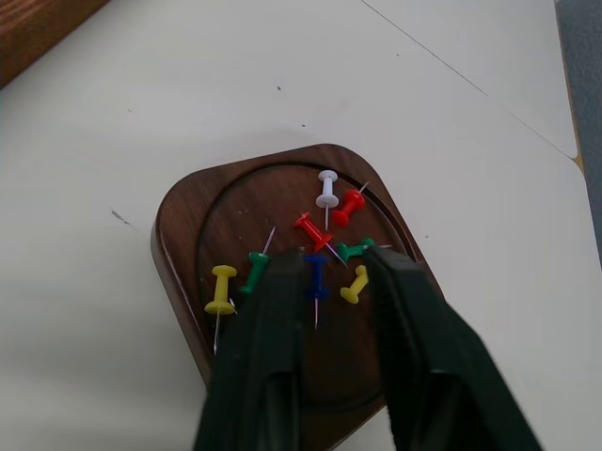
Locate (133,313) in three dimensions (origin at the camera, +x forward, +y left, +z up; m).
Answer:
(0.110, 0.049, -0.026)

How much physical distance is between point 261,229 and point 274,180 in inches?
0.82

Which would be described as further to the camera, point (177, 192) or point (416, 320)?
point (177, 192)

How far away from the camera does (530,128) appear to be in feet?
0.94

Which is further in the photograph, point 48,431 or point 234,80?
point 234,80

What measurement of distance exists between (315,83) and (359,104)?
0.03m

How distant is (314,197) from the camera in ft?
0.48

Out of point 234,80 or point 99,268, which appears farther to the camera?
point 234,80

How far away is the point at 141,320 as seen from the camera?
0.363ft

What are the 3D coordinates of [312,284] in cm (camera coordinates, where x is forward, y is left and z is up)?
(13.0, -0.6, -2.0)

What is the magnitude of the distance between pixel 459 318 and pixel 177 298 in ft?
0.25

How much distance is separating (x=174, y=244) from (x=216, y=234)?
0.01 metres

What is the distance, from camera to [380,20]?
0.24 m

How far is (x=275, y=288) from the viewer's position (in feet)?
0.24

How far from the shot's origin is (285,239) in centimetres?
13.4

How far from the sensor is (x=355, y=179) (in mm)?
157

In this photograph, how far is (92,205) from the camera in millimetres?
116

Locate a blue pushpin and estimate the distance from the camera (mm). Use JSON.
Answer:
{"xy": [316, 276], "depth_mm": 131}
